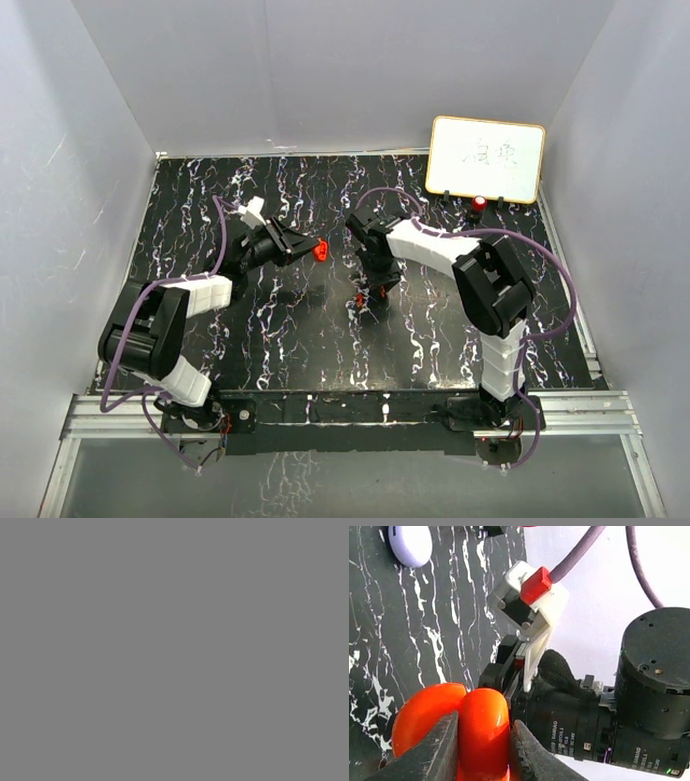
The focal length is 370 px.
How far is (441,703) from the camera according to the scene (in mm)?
151

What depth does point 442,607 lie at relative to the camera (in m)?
0.40

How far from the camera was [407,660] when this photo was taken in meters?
0.32

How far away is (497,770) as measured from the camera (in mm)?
135

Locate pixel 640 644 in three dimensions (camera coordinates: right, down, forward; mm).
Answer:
(63, -4, 201)

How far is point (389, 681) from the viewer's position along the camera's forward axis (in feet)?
0.97

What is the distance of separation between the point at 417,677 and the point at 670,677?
228 millimetres

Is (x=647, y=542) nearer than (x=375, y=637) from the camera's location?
No

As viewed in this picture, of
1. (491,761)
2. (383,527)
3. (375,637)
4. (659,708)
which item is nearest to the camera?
(491,761)

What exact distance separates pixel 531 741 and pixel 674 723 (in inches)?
5.01

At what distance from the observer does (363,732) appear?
0.26 meters

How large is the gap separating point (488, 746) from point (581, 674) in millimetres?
657

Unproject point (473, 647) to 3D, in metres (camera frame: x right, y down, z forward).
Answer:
(-0.059, -0.007, 0.465)

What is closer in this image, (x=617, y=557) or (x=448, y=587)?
(x=448, y=587)

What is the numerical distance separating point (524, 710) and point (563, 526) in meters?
0.58

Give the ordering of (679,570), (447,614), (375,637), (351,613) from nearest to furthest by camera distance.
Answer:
(351,613)
(375,637)
(447,614)
(679,570)

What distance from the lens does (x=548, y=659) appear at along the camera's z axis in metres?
0.25

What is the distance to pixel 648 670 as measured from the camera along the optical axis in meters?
0.19

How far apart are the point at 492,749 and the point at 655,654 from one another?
107 mm

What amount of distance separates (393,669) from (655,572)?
1.858 ft

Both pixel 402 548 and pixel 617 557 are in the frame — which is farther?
pixel 617 557

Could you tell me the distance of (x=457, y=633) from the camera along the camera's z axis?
0.42m

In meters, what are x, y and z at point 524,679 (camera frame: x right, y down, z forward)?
(0.003, 0.018, 0.244)
